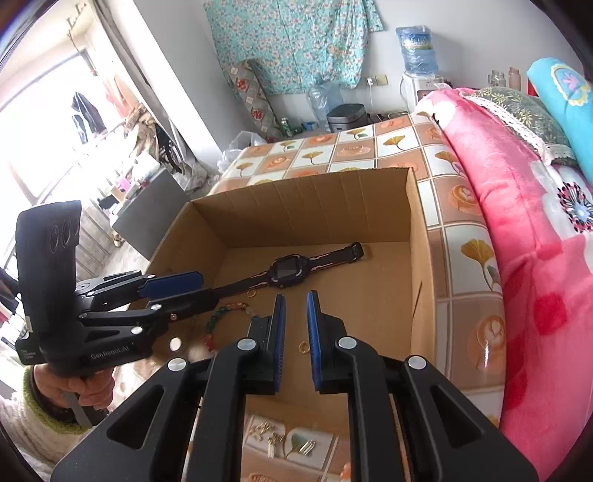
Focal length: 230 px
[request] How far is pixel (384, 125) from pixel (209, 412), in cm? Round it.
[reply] Looks like 59 centimeters.
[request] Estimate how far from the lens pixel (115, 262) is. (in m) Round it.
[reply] 1.65 meters or so.
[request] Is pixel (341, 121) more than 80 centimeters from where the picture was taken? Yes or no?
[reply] Yes
